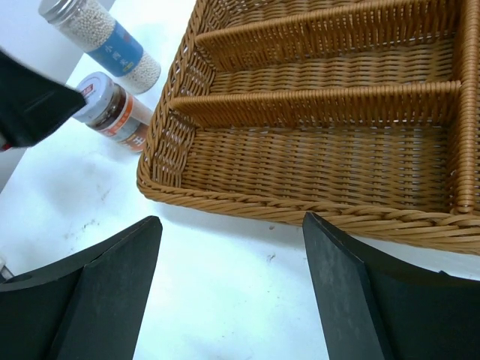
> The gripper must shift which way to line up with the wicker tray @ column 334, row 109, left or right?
right
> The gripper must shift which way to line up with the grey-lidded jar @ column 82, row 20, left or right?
left
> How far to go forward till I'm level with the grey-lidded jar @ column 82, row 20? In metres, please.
0.285
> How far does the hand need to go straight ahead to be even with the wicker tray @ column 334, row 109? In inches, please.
4.8
